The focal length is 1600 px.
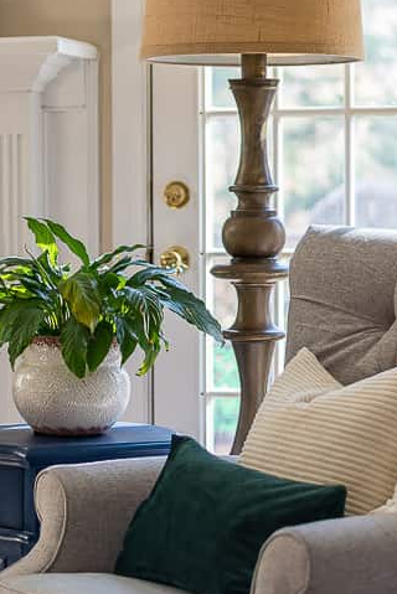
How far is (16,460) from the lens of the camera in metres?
3.02

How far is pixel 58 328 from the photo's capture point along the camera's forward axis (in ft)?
10.1

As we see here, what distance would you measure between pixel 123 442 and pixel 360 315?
52 cm

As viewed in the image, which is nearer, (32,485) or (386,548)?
(386,548)

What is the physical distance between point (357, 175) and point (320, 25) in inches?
30.4

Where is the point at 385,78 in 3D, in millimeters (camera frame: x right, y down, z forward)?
(439, -513, 3745)

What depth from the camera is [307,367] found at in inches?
118

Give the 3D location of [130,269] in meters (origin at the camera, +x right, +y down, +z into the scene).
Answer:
(-0.17, -0.07, 3.98)

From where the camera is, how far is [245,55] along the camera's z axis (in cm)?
321

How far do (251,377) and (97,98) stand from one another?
3.12ft

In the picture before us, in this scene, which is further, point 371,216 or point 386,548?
point 371,216

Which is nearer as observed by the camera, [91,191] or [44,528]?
[44,528]

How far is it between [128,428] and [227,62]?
2.77 ft

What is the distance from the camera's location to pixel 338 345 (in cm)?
305

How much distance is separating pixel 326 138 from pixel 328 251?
29.4 inches

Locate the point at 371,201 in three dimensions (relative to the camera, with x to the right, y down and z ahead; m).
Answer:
(0.41, -0.23, 3.78)

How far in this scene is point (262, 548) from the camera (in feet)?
8.00

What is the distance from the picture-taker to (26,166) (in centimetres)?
384

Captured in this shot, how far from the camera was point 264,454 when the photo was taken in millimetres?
2781

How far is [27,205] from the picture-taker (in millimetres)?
3840

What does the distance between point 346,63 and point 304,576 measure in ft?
5.63

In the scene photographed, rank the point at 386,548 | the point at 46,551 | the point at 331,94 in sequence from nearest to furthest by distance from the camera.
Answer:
the point at 386,548 → the point at 46,551 → the point at 331,94

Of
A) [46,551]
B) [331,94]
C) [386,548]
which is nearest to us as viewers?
[386,548]
